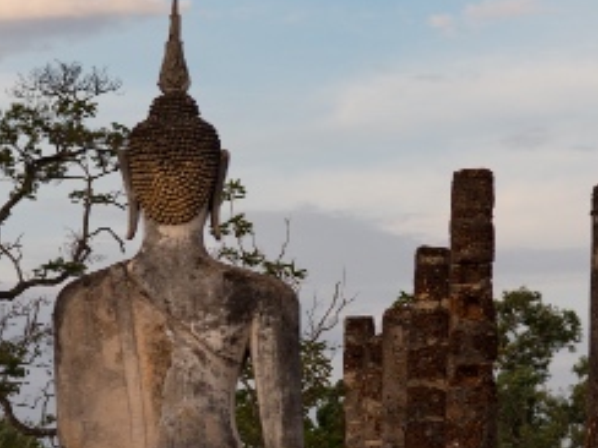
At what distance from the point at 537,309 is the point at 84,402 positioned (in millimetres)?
41402

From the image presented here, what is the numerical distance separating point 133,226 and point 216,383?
1018mm

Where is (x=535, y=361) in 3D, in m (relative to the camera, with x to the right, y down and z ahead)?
(3.97, 2.31, 64.14)

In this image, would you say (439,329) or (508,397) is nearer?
(439,329)

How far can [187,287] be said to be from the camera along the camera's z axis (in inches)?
854

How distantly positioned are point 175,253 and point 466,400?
829cm

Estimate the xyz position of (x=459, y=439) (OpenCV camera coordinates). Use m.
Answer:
(1.24, 1.66, 29.47)

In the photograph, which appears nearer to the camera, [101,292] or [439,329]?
[101,292]

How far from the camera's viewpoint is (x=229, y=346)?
21618 mm

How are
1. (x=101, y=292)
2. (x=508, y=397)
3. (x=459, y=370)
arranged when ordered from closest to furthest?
(x=101, y=292)
(x=459, y=370)
(x=508, y=397)

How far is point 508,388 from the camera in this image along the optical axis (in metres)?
63.7

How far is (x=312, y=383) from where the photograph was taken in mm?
46989

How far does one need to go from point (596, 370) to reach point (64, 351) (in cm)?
304

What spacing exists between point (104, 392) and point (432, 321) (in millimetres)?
10460

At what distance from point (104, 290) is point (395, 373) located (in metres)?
12.4

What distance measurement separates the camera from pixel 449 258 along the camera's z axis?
102 ft

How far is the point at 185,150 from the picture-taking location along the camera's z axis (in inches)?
852

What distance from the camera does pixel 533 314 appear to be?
2483 inches

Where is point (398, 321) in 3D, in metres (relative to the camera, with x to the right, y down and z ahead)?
(0.88, 0.87, 33.75)

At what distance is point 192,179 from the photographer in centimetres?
2161

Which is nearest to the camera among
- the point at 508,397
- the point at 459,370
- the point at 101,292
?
the point at 101,292

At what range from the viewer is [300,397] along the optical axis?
21.9m
